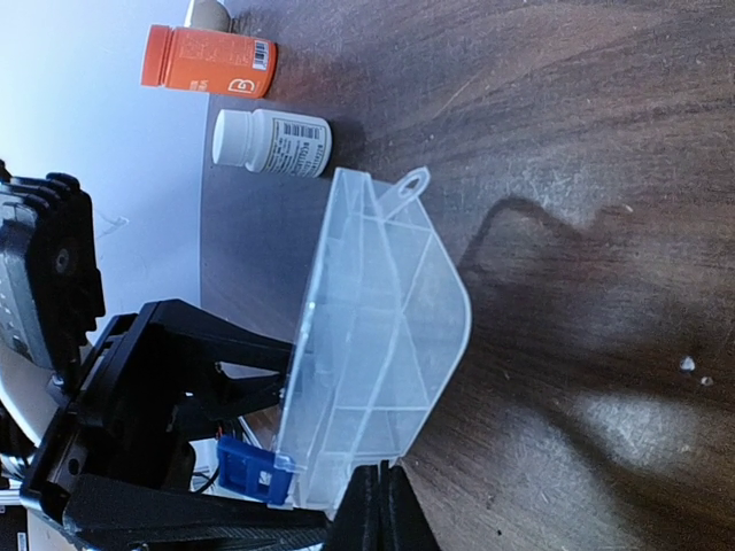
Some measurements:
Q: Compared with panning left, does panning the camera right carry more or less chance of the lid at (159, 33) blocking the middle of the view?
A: less
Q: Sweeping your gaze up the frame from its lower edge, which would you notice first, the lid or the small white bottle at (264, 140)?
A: the small white bottle
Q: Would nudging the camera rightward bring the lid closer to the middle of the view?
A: no
